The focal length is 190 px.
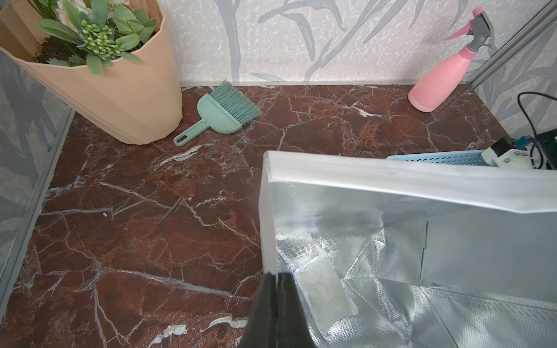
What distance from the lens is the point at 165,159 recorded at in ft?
1.28

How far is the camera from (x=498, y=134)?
0.56 meters

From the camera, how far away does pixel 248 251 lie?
0.34 meters

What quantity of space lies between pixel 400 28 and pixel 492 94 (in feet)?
1.46

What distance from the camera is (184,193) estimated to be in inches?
14.48

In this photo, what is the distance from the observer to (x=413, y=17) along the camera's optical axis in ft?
1.58

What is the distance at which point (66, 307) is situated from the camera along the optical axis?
27.6cm

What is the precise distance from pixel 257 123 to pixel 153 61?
0.747 feet

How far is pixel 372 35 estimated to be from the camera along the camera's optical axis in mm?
500

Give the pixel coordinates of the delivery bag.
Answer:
(422, 192)

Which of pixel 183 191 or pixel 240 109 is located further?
pixel 240 109

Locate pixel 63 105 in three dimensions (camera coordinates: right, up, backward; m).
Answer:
(-0.497, 0.147, -0.452)

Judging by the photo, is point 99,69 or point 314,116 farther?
point 314,116

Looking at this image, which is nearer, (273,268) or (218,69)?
(273,268)

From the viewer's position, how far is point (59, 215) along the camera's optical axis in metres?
0.33

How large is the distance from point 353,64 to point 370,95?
98 millimetres

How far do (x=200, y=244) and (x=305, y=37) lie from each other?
1.606ft

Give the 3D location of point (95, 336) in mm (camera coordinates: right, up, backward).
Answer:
(-251, -211, -267)
